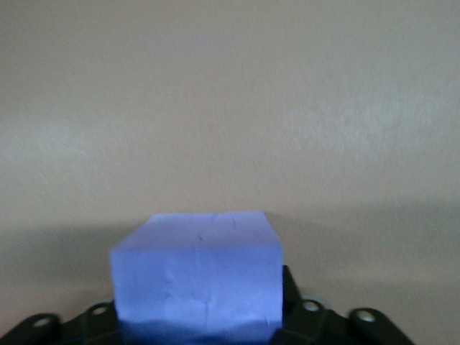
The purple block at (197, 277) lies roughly 0.071 m from the fingertips.
